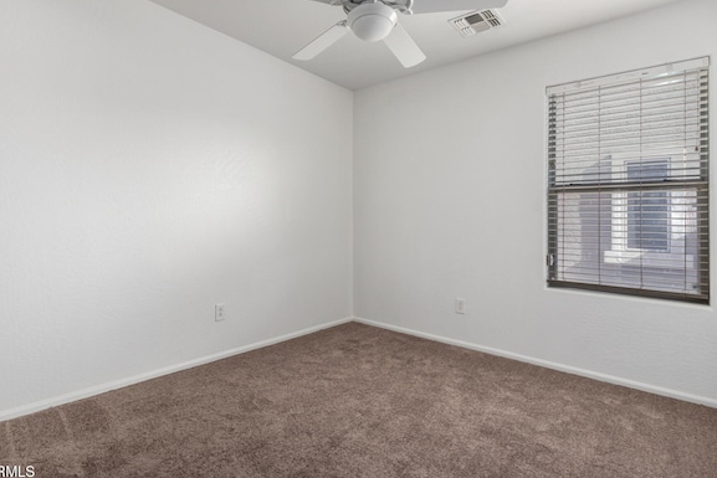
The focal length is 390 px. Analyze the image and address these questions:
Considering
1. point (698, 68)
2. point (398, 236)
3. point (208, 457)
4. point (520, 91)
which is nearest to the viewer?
point (208, 457)

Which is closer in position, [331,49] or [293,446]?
[293,446]

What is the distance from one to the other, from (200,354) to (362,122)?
2677mm

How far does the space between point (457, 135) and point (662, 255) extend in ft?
5.48

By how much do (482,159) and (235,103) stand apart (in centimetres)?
204

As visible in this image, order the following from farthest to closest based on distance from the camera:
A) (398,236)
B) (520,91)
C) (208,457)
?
(398,236)
(520,91)
(208,457)

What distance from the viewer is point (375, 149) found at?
393 centimetres

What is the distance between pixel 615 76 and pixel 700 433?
2.16 m

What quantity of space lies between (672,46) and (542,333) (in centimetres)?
205

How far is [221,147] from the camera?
2.91 m

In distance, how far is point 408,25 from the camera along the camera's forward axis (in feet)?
8.83

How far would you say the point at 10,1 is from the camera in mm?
1907

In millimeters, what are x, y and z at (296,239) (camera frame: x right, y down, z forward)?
(-576, -2, 3556)

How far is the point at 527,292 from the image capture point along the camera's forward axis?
305 centimetres

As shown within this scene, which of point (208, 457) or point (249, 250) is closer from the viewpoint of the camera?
point (208, 457)

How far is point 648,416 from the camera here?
223cm

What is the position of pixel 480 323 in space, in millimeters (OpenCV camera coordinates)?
(1002, 697, 3284)

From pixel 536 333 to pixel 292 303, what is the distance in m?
2.02

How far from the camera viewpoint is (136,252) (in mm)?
2438

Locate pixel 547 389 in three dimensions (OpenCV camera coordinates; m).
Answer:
(1.20, 0.96, 2.56)

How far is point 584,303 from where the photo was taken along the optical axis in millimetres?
2806

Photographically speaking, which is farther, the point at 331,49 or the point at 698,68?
the point at 331,49

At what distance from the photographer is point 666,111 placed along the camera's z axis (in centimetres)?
252
